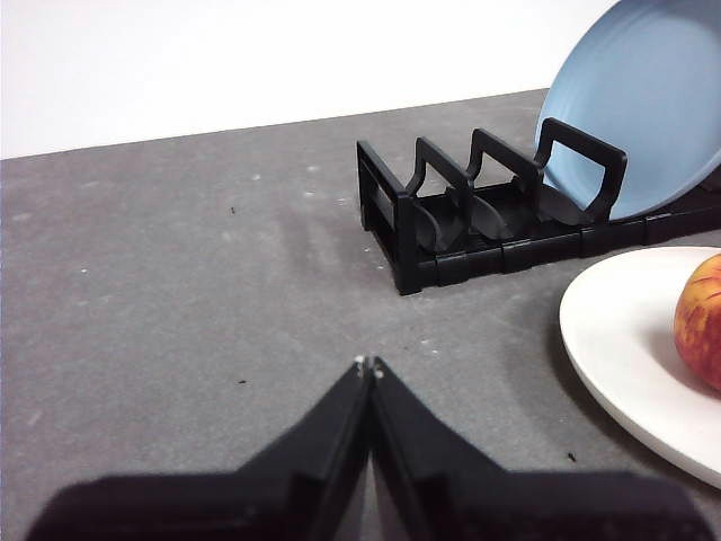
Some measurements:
Prompt: Does the plate near (615, 337) appear deeper in the image than the apple near (701, 324)?
(A) No
(B) Yes
Response: (B)

Prompt: Now find how far the apple near (701, 324) is from the plate near (615, 337).
(A) 0.088 meters
(B) 0.063 meters
Response: (B)

Prompt: Depth to the spot at (229, 423), please.
(A) 0.137 meters
(B) 1.127 meters
(C) 0.277 meters
(D) 0.558 meters
Response: (C)

Prompt: How far away from the viewer does the spot at (311, 159) sit?
(A) 1.291 meters
(B) 0.619 meters
(C) 0.894 meters
(D) 1.864 meters
Response: (B)

Prompt: At what distance from the camera does the spot at (534, 449) appear?
(A) 0.253 meters
(B) 0.437 meters
Response: (A)

Prompt: distance the spot at (394, 361) and the spot at (229, 423)
(A) 0.101 meters
(B) 0.056 meters
(C) 0.327 meters
(D) 0.182 meters
Response: (A)

Prompt: So how much further back is the spot at (394, 361) than the spot at (336, 506), then?
(A) 0.157 meters
(B) 0.228 meters
Response: (B)

Prompt: What's the distance from my viewpoint to the spot at (364, 383)?
(A) 0.073 meters
(B) 0.113 meters
Response: (B)

